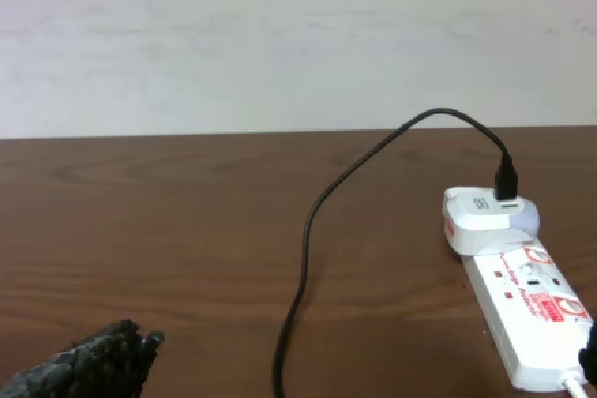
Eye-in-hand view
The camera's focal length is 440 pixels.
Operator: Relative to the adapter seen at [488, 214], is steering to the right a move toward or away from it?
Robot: toward
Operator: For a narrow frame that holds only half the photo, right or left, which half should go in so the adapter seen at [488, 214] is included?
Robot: right
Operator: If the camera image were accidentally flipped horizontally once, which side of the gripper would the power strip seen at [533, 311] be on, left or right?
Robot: left
